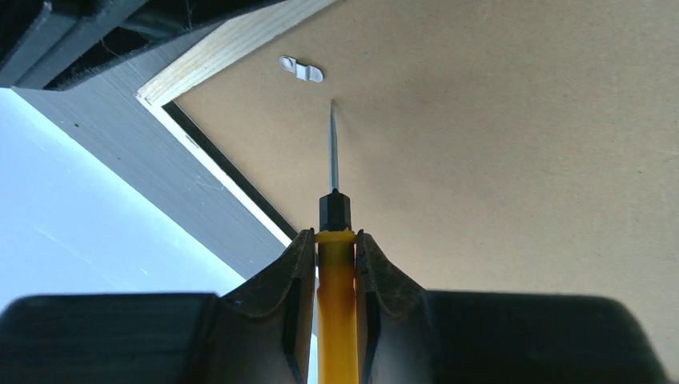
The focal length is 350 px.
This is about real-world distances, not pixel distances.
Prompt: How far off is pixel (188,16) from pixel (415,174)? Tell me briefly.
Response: I get 12.9 cm.

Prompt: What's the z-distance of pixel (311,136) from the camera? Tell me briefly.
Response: Around 19.0 cm.

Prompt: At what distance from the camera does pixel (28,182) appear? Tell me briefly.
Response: About 35.5 cm from the camera.

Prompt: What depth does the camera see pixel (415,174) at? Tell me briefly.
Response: About 18.1 cm.

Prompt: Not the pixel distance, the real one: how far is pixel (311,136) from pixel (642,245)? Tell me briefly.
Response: Around 16.7 cm.

